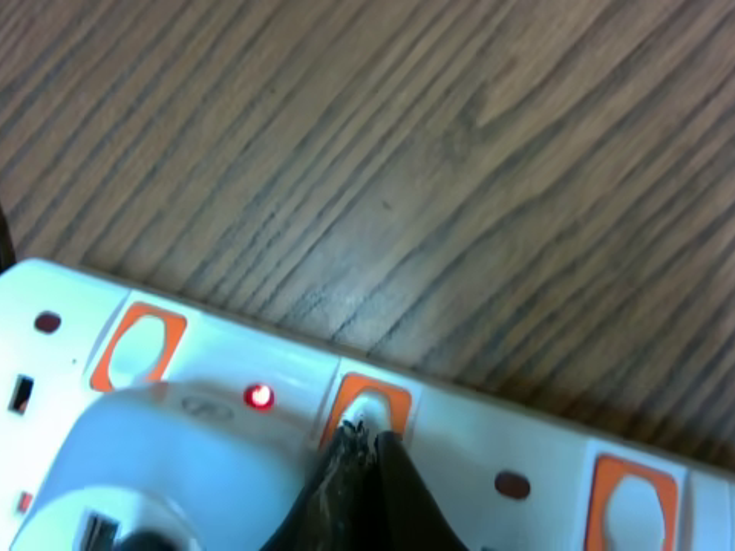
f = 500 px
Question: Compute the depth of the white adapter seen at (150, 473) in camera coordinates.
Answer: It's 7.5 centimetres away.

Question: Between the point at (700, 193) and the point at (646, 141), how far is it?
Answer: I'd say 1.9 centimetres.

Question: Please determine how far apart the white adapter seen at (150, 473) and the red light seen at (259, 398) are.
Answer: I get 3.5 centimetres.

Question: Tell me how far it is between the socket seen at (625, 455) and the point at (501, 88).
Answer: I'd say 9.5 centimetres.

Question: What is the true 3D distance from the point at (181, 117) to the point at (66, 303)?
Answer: The distance is about 6.3 centimetres.

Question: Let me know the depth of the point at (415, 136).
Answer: Estimated at 13.6 centimetres.

